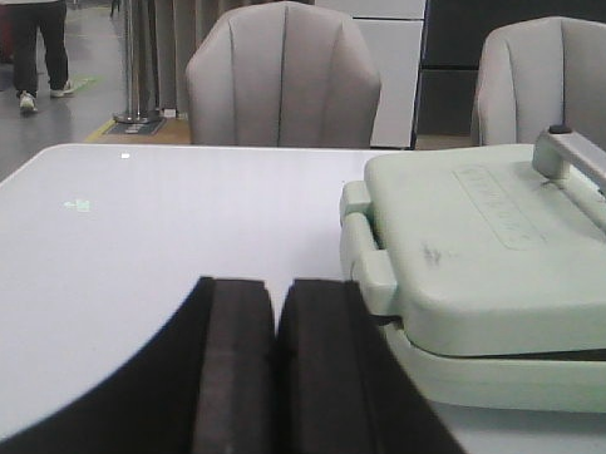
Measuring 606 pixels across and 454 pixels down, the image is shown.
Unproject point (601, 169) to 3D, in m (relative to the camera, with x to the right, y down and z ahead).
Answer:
(0.190, -0.037, 0.401)

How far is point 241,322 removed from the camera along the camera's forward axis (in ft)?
0.329

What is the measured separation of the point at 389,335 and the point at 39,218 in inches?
17.41

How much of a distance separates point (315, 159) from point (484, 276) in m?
0.543

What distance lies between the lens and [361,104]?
1.522 m

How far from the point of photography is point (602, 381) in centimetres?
36.5

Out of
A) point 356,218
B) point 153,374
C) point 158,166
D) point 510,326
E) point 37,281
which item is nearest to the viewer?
point 153,374

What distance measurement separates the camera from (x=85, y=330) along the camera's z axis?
47.6 centimetres

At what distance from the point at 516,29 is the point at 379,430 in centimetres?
144.4

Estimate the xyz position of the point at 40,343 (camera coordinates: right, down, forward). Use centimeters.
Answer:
(-19.5, 8.6, 46.0)

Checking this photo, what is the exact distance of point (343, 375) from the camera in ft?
0.286

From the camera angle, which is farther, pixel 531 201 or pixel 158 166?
pixel 158 166

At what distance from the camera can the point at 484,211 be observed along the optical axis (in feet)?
1.459

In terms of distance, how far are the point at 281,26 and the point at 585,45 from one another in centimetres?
72.7

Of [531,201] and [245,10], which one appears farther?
[245,10]

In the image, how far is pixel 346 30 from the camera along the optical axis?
1561mm

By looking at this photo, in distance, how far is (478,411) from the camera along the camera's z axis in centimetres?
41.0

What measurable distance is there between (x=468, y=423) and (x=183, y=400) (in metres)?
0.358

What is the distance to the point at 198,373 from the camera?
0.086 meters

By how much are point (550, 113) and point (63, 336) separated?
122.9 centimetres

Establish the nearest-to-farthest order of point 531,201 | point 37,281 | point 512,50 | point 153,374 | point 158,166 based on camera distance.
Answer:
point 153,374, point 531,201, point 37,281, point 158,166, point 512,50

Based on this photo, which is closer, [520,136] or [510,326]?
[510,326]

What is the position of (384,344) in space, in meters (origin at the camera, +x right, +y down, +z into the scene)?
(0.012, 0.018, 0.097)
